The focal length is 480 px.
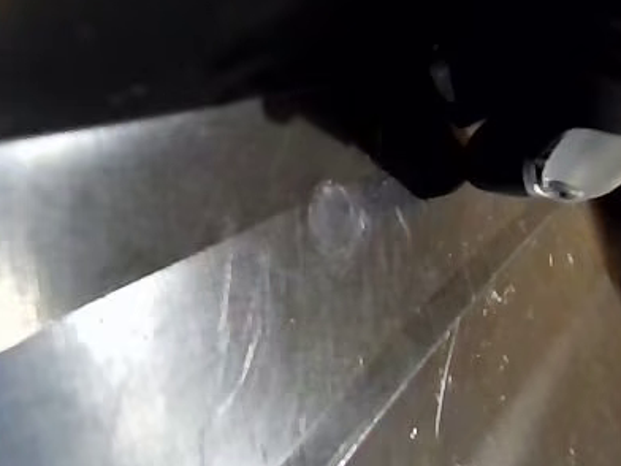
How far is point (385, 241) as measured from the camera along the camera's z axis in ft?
0.311

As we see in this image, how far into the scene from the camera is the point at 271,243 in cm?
8.0

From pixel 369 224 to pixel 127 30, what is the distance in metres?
0.054

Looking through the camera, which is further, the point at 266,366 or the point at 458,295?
the point at 458,295

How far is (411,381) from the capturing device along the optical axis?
9.4 cm

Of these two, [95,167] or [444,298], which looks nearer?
[95,167]

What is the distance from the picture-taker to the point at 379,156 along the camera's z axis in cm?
9.9

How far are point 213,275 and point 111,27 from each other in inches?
1.41

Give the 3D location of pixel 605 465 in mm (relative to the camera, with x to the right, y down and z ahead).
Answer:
(81, 63, 128)

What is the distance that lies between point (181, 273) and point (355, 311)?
0.035 metres

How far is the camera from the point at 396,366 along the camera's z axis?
9.2cm

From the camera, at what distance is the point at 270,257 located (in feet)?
0.260

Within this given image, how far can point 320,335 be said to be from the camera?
0.272ft

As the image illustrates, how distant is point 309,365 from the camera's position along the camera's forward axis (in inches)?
3.16

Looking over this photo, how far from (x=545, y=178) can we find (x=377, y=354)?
0.045 metres

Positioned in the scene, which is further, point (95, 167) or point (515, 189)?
point (515, 189)

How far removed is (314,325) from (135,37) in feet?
0.171

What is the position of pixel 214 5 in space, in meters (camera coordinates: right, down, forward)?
(-0.013, -0.031, 0.064)

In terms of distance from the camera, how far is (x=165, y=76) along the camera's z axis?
2.73 inches

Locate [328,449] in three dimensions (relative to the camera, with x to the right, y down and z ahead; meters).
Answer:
(0.003, 0.036, 0.079)
